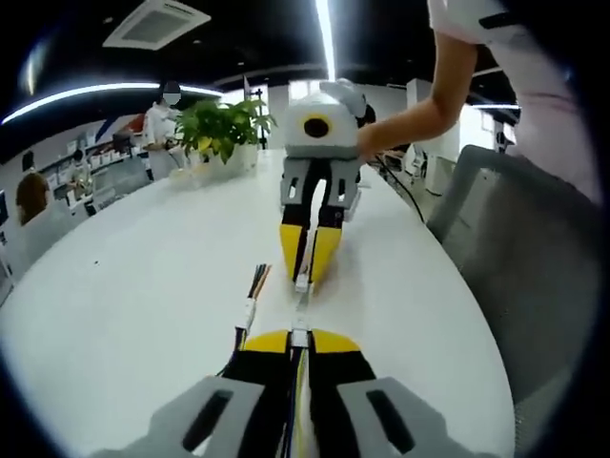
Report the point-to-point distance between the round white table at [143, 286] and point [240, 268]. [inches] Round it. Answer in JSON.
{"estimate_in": 6}
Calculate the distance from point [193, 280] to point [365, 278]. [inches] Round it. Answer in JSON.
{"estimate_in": 8}
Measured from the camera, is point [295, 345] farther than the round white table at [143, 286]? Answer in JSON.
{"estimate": false}
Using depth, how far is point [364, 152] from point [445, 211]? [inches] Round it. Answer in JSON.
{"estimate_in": 7}
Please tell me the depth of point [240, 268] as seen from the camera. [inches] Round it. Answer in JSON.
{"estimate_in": 9}
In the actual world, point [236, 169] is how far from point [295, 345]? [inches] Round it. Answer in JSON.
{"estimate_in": 27}
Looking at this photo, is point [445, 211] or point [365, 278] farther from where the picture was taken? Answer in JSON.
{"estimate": "point [445, 211]"}
